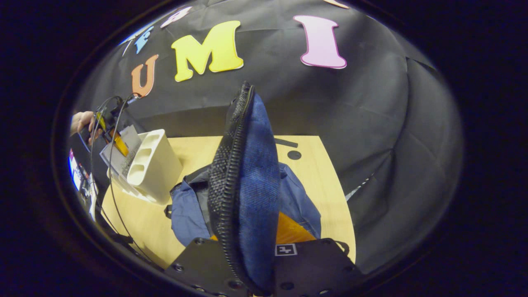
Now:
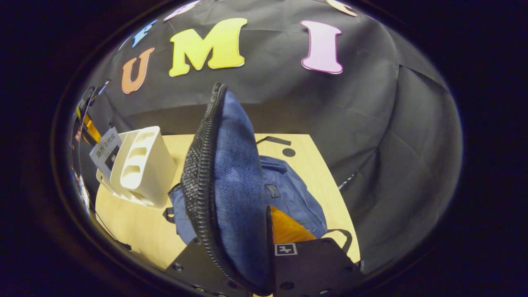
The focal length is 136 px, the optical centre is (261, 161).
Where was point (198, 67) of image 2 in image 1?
[200, 72]
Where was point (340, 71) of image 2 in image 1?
[343, 65]
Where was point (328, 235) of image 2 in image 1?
hidden
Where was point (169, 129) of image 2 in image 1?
[178, 131]
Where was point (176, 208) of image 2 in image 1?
[174, 205]
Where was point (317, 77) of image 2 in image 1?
[320, 74]
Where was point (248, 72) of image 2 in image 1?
[248, 73]
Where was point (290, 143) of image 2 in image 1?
[297, 145]
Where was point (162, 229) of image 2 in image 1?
[161, 224]
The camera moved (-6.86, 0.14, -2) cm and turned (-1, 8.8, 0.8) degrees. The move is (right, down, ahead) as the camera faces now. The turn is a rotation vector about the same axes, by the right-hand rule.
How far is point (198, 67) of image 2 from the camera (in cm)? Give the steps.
Match in image 1: (200, 72)
Lens distortion: too large to triangulate
Estimated depth: about 39.9 cm
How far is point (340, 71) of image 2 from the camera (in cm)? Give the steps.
Match in image 1: (343, 65)
Lens distortion: too large to triangulate
Estimated depth: about 37.8 cm
